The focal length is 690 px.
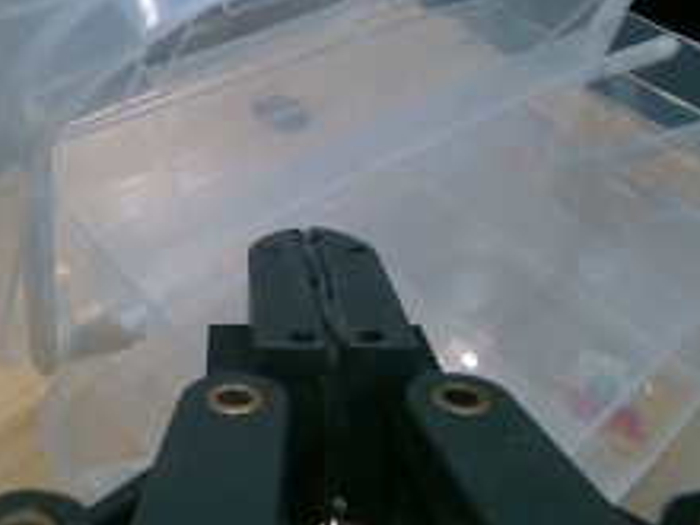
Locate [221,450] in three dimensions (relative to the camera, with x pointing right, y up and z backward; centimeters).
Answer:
(-1.2, -1.8, -6.5)

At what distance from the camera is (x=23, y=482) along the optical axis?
11.97 inches

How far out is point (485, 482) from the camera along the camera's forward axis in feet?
0.208

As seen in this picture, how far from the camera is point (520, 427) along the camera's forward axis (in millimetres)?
72

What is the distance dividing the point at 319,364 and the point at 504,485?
0.090ft

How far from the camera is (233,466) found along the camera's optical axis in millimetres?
63

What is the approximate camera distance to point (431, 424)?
7.2cm

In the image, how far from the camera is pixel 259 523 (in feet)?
0.184

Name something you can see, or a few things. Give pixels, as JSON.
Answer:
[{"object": "tray", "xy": [552, 230]}]

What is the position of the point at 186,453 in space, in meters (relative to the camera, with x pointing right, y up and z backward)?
(-0.016, -0.018, -0.064)

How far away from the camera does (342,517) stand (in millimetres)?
85

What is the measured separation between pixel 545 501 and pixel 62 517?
0.040m

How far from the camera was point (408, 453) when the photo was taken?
0.075 metres
